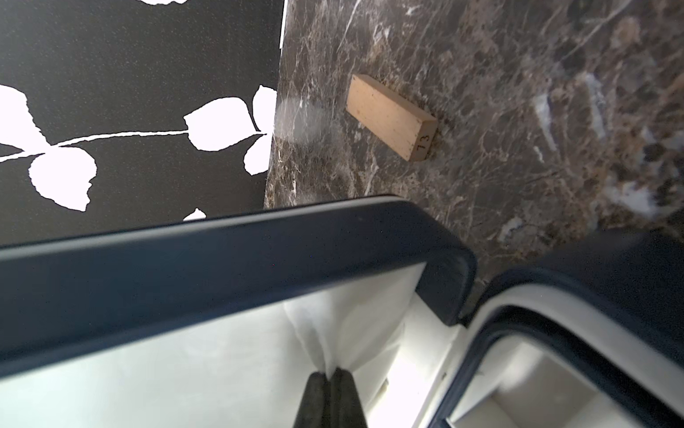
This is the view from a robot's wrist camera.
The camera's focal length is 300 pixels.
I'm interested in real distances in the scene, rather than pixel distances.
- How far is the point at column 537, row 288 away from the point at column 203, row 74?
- The 3D distance between the point at column 537, row 288 and the point at column 203, row 74 comes to 36.6 cm.
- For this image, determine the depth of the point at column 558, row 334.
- The range from the camera to the point at column 558, row 334 is 7.5 cm.
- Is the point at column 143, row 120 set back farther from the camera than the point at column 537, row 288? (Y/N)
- Y
